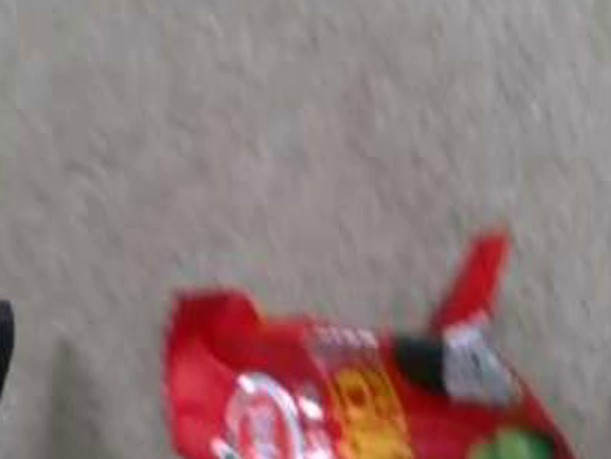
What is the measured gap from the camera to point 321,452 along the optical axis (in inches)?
4.71

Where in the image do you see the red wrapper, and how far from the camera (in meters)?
[380,447], 0.120 meters

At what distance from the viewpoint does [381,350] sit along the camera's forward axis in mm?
128

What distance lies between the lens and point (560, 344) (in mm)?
139

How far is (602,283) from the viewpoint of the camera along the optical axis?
0.142 metres

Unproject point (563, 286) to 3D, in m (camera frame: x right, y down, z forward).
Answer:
(0.049, 0.008, 0.141)

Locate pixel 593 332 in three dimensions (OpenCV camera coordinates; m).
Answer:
(0.055, 0.015, 0.140)

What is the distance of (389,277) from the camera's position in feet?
0.463

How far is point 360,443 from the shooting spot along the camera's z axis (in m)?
0.120

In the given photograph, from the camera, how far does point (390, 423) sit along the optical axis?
12.1cm

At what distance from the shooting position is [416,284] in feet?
0.464
